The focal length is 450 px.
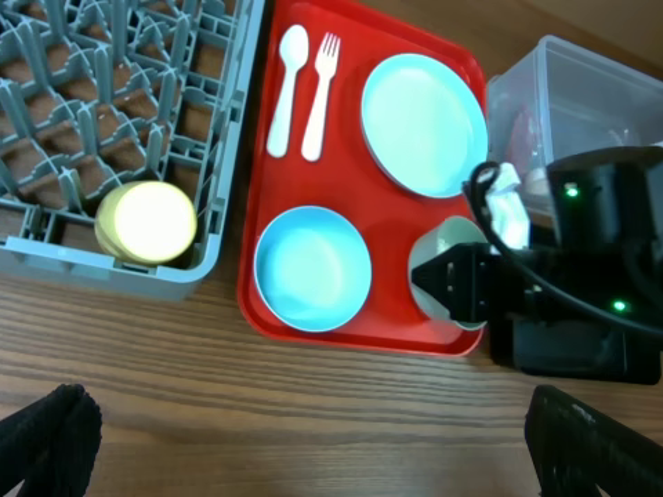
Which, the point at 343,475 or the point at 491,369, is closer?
the point at 343,475

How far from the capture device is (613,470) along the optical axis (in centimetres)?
6.9

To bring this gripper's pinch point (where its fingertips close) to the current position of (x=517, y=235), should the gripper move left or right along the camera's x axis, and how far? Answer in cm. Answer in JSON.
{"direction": "right", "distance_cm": 15.7}

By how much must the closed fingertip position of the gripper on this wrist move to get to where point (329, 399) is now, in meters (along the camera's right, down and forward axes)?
(0.002, 0.120, 0.360)

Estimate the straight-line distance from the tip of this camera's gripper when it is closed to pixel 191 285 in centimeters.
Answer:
26.6

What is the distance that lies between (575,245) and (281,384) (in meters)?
0.284

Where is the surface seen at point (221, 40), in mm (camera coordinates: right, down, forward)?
(-113, -214, 456)

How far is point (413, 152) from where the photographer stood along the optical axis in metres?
0.549

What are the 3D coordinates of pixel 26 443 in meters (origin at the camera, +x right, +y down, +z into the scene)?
(-0.050, 0.032, 0.071)

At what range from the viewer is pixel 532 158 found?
1.740 ft

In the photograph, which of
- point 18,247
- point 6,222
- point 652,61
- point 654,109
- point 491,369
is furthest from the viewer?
point 652,61

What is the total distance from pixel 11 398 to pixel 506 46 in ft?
2.397

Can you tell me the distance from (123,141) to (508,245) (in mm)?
352

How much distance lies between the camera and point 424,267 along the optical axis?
17.43 inches

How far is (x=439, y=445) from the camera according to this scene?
0.500 m

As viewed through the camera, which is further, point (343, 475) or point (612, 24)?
point (612, 24)

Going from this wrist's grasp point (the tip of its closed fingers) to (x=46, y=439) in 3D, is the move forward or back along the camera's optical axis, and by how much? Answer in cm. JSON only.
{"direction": "back", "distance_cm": 1.9}

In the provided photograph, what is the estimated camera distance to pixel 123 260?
31.8 cm

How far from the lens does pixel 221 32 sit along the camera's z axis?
46.1 centimetres

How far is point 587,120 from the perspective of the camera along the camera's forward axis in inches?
27.71

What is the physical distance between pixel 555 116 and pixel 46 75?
65.0 centimetres

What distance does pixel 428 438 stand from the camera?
1.625ft

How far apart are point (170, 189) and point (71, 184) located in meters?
0.073

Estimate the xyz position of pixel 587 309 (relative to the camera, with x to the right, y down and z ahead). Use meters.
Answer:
(0.165, 0.040, 0.295)

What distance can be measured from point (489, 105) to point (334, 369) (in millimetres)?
413

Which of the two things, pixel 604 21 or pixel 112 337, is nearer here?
pixel 112 337

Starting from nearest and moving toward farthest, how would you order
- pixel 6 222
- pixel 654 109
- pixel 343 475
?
pixel 6 222, pixel 343 475, pixel 654 109
